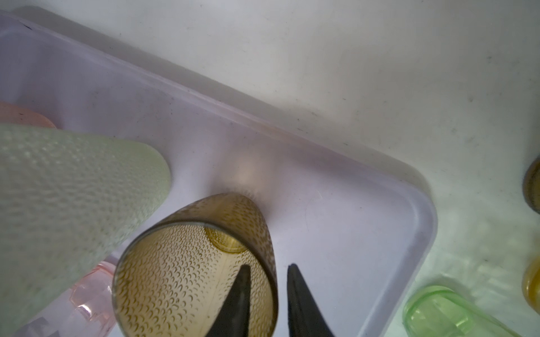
Which is horizontally closer to the image's left edge, the pale frosted green tumbler at (83, 186) or the brown dimpled tumbler at (179, 266)? -> the pale frosted green tumbler
In the camera view, does sliding the brown dimpled tumbler at (179, 266) toward the pale frosted green tumbler at (83, 186) mean moving it right or left? -> left
In a top-to-bottom list of what's in the photo, would the pale frosted green tumbler at (83, 186) be placed ahead of the brown dimpled tumbler at (179, 266)? -> yes
